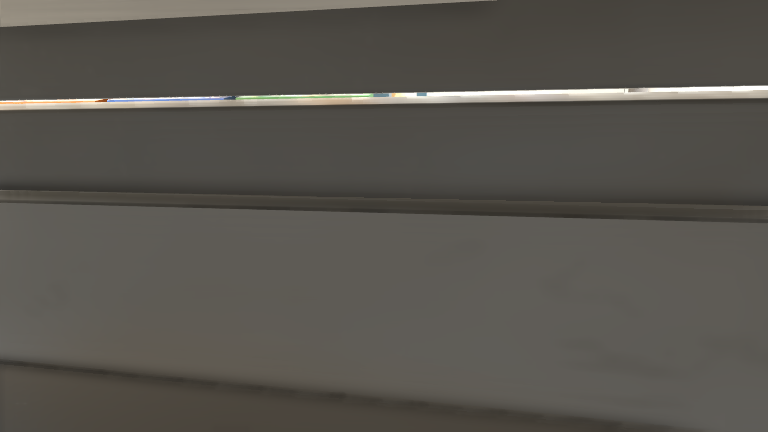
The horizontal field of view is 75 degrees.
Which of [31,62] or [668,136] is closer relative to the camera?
[668,136]

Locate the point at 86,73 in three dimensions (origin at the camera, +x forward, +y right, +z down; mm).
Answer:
(167, -99, -47)

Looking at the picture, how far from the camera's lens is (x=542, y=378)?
0.16m

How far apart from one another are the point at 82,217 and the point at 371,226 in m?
0.10

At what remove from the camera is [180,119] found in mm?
166

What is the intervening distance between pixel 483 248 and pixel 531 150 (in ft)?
0.10

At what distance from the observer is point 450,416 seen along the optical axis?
168mm

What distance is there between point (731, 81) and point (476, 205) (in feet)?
0.24

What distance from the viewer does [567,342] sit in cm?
15.5

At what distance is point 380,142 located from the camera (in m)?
0.16

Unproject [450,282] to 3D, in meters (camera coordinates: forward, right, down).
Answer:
(0.155, 0.020, 0.020)

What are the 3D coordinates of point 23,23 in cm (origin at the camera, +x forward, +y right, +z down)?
(14.4, -10.3, -5.5)

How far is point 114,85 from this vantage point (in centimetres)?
16.7

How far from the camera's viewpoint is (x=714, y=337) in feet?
0.48

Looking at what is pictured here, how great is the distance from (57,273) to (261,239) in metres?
0.08

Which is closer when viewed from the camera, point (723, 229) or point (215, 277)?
point (723, 229)

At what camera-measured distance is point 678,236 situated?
0.14 m

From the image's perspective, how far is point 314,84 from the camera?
0.504ft

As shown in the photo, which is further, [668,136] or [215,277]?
[215,277]

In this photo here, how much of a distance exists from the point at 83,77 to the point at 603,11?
0.530ft

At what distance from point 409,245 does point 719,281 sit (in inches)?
3.41
